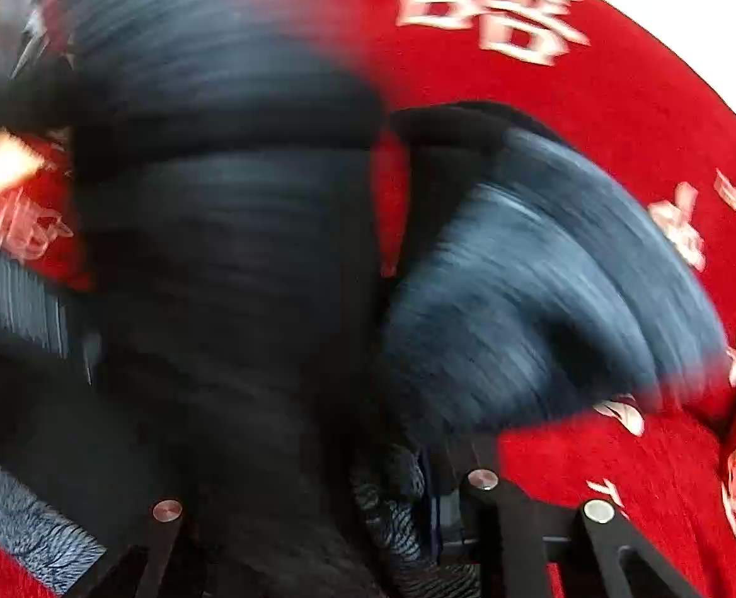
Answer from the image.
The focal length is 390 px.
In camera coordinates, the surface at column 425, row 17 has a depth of 15.1 in.
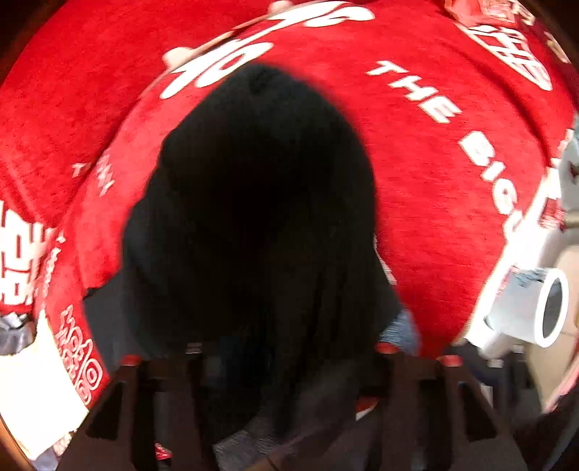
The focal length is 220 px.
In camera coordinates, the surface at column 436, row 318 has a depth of 5.7 in.
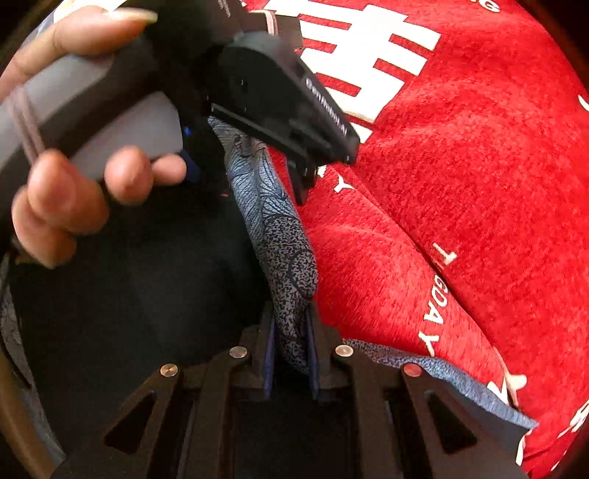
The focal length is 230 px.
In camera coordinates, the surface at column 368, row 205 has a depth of 11.4 in.
